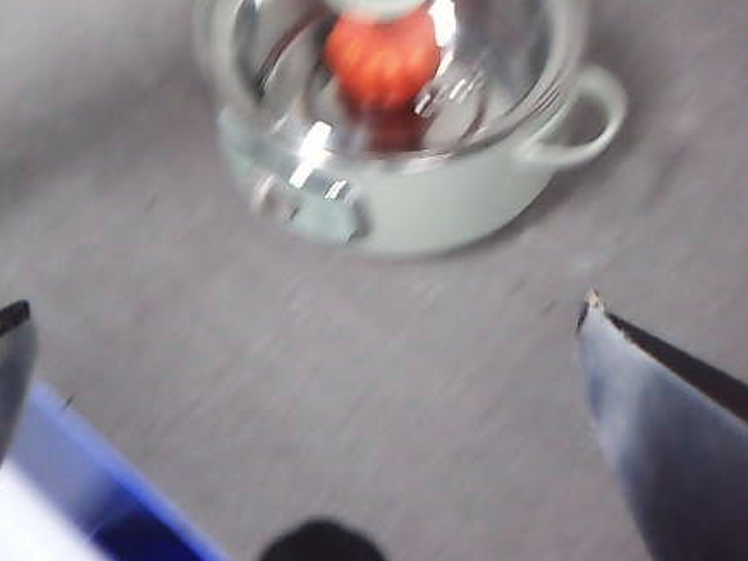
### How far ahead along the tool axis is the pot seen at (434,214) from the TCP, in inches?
12.4 inches.

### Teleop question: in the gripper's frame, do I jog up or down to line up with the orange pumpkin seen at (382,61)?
Down.

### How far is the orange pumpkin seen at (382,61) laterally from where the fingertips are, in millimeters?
Right: 49 millimeters.

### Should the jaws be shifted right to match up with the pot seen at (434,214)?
Yep.

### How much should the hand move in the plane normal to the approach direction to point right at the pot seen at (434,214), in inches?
Right: 3.0 inches and down: 4.8 inches.

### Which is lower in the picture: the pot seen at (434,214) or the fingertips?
The fingertips.

